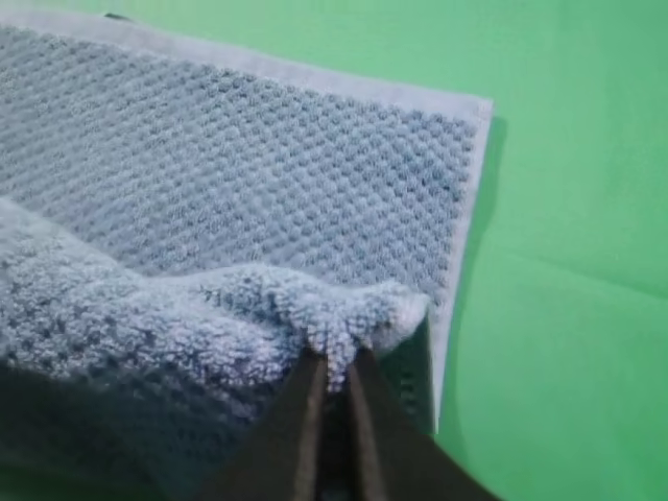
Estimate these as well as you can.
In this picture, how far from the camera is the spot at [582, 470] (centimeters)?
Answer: about 24.5 centimeters
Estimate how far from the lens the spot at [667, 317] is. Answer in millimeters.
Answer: about 264 millimeters
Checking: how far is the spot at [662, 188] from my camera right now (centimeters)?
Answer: about 28.3 centimeters
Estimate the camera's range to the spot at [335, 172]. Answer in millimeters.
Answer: about 256 millimeters
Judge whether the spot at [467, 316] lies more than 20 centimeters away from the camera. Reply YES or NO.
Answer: YES
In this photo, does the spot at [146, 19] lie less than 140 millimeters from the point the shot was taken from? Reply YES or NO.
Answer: NO
